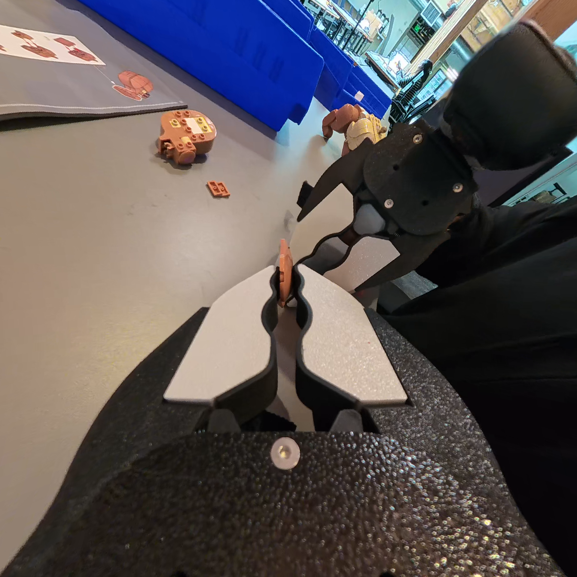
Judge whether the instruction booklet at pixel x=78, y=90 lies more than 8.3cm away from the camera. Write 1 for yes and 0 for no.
1

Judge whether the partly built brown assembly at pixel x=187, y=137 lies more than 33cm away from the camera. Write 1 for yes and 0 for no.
0

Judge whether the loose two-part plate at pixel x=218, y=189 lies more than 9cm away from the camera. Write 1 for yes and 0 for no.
1

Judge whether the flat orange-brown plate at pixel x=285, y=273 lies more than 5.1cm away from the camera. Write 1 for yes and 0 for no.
1

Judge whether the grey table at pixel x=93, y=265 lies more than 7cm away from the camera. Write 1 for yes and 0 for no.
1

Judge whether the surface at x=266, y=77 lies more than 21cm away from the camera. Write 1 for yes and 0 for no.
1

